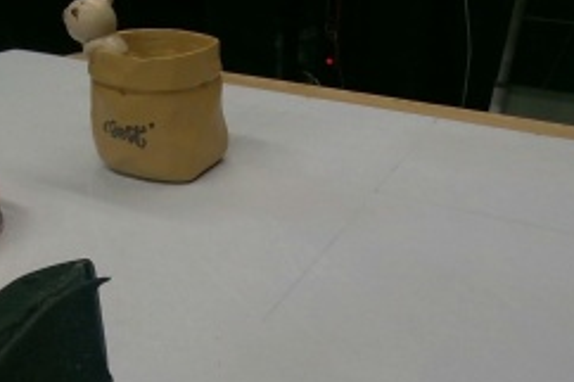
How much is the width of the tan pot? About 7.9 centimetres
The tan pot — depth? About 29.1 centimetres
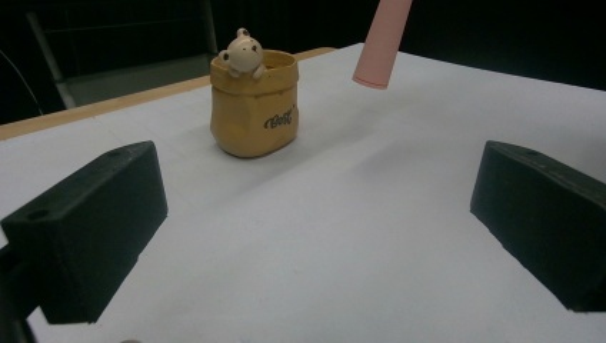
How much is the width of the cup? About 7.3 centimetres
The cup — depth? About 25.7 centimetres
